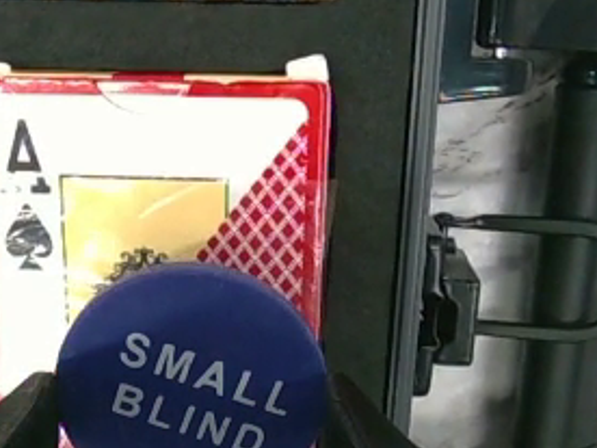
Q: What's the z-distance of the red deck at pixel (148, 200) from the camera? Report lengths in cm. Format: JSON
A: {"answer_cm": 15.5}
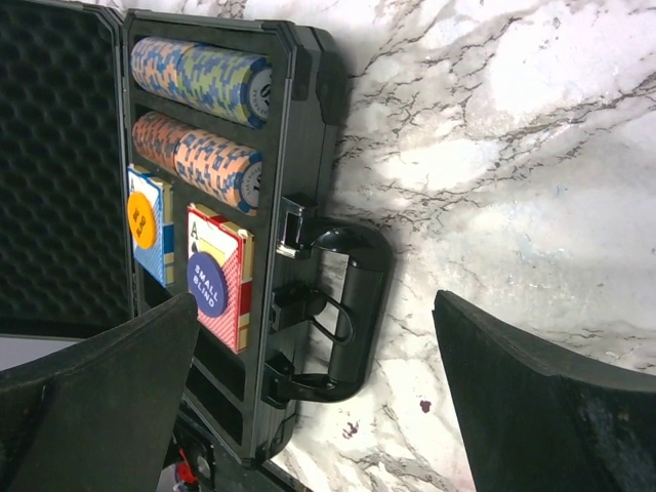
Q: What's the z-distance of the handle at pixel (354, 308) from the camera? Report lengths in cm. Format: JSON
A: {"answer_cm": 25.0}
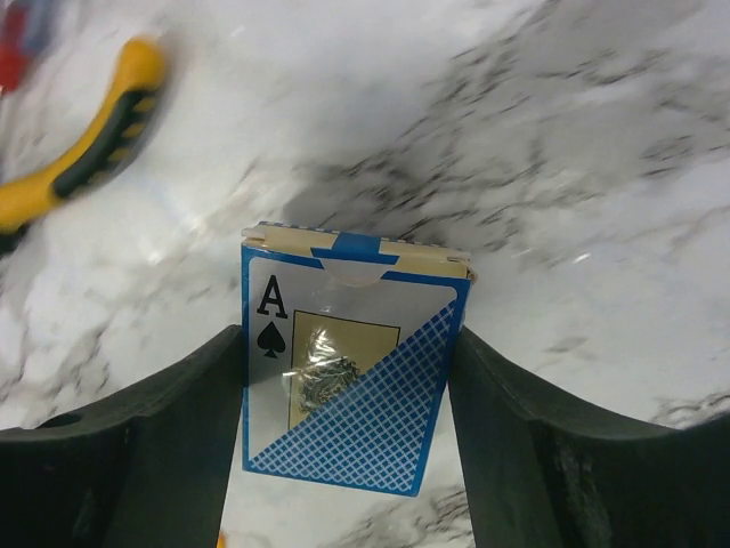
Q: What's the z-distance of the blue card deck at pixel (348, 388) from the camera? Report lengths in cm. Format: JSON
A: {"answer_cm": 13.8}
